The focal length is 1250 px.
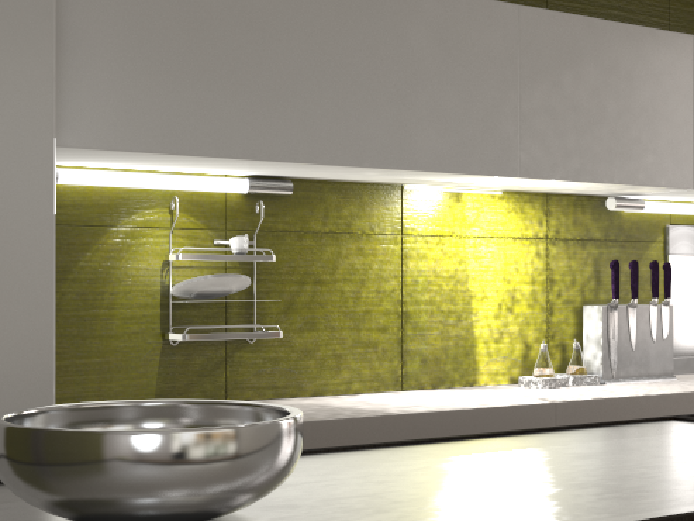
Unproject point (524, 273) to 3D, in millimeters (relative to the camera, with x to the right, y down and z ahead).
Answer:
(505, 38, 3530)

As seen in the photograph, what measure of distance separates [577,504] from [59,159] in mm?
1661

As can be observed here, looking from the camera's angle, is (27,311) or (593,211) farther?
(593,211)

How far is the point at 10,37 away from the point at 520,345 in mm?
1789

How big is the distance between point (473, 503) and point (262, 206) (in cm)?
175

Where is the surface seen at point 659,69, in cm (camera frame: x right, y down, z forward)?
(85, -52, 337)

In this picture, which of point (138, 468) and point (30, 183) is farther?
point (30, 183)

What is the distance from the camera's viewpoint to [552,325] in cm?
359

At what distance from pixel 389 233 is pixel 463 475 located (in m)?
1.77

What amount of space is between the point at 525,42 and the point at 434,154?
41 cm

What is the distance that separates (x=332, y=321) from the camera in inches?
125

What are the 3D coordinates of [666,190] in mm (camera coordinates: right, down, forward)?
(902, -197, 3489)

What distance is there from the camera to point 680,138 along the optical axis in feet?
11.2

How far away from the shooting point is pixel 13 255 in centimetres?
224

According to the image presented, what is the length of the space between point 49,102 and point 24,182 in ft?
0.51

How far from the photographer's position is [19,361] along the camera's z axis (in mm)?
2243

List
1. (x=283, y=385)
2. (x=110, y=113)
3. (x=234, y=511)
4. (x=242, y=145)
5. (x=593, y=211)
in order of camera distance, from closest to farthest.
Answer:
(x=234, y=511), (x=110, y=113), (x=242, y=145), (x=283, y=385), (x=593, y=211)

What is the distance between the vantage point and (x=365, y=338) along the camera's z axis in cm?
322

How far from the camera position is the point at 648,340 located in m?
3.59

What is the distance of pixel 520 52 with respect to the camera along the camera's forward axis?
309 cm

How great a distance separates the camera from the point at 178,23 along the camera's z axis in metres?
2.58

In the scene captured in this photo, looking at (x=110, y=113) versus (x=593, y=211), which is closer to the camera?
(x=110, y=113)

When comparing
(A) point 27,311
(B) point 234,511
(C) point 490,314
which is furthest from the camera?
(C) point 490,314
